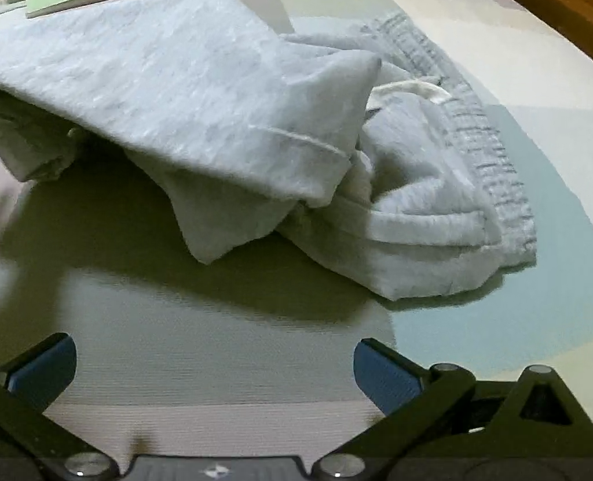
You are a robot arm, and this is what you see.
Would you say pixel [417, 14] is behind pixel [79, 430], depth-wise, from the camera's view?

yes

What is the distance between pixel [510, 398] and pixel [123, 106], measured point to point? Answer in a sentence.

The vector from pixel [510, 398] to pixel [123, 106] has a length of 171 millimeters.

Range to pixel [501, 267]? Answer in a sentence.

In camera coordinates, pixel [501, 267] has a depth of 233 millimeters.

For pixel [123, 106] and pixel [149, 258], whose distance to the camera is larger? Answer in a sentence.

Ranking pixel [123, 106] and pixel [149, 258] by depth, the farther comes out as pixel [149, 258].

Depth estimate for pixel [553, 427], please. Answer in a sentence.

From the lens, pixel [553, 427] is about 63 millimeters away.

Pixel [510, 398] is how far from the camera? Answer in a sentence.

The distance between the camera and pixel [510, 398] comes out to 75 millimeters.

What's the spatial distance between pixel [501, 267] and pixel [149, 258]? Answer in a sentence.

The segment joining pixel [501, 267] and pixel [149, 258] has a length of 204 millimeters.

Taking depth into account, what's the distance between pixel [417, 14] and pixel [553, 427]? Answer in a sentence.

From pixel [417, 14] to pixel [553, 427] it is 601 millimeters.

